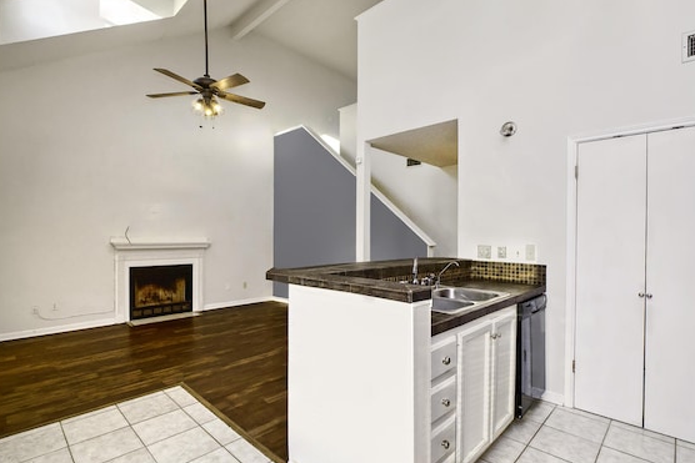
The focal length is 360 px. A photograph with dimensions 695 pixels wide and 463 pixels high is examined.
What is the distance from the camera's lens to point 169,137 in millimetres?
5390

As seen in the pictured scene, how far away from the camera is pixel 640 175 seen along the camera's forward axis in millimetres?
2371

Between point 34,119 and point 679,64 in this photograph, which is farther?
point 34,119

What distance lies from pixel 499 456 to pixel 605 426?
915mm

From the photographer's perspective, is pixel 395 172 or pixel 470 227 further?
pixel 395 172

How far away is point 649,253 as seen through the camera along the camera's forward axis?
7.66ft

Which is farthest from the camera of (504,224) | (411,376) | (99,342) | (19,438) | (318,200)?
(318,200)

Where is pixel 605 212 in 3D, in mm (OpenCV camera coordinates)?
(1793, -127, 2504)

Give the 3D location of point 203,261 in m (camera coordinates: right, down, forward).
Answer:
(-2.33, 0.49, 5.69)

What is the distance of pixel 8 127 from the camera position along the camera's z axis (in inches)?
163

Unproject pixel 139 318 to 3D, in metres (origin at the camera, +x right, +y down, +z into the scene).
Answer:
(-3.00, 1.26, 5.04)

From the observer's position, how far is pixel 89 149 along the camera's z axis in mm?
4693

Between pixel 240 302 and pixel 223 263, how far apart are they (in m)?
0.76

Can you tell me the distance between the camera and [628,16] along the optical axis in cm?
241

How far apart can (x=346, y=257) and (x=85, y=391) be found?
3549mm

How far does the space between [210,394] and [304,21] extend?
5.85 m

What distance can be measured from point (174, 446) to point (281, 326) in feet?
8.96

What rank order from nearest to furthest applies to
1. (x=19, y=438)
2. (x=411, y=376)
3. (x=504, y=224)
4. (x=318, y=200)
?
(x=411, y=376), (x=19, y=438), (x=504, y=224), (x=318, y=200)

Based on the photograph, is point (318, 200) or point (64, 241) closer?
point (64, 241)

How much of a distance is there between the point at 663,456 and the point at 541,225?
1.57 meters

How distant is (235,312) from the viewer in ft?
18.5

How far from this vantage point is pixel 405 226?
475 centimetres

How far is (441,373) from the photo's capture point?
5.06 ft
